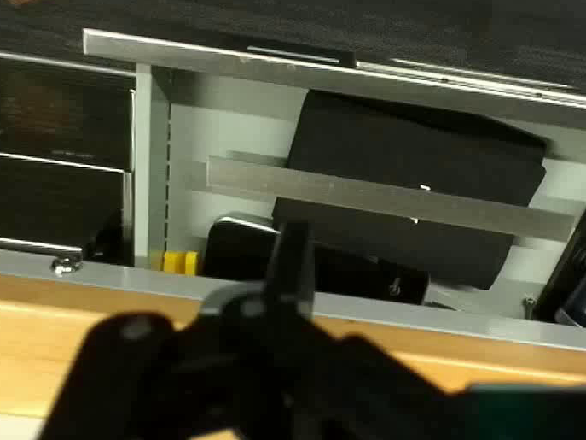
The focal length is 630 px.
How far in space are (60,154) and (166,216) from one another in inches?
8.69

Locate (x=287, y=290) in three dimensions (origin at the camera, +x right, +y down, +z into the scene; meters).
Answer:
(-0.001, 0.014, 0.125)

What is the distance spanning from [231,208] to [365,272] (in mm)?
142

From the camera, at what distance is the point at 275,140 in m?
0.577

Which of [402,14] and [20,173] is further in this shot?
[402,14]

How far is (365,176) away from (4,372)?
32.1 centimetres

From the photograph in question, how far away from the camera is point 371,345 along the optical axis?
0.315 ft

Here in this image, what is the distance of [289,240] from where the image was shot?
0.482ft

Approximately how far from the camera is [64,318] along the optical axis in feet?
1.574

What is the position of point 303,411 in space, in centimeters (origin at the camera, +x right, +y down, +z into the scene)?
(0.2, 2.9, 9.5)

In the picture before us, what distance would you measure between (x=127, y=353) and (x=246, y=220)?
49.9 centimetres

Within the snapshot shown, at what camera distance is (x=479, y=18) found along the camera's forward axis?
1330mm

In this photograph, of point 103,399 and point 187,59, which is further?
point 187,59

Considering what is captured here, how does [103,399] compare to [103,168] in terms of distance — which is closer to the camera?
[103,399]

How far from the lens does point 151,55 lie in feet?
1.579

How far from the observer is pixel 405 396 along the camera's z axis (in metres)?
0.084

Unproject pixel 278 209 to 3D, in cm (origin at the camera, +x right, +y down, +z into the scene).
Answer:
(-1.2, -0.9, 58.3)

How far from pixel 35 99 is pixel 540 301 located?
76.7cm

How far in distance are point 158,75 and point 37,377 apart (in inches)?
9.83

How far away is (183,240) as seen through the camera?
62.7 centimetres

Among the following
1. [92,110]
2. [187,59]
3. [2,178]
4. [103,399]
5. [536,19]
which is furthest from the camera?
[536,19]

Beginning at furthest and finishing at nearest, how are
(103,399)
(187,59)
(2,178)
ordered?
(2,178), (187,59), (103,399)

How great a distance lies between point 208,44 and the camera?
0.485m
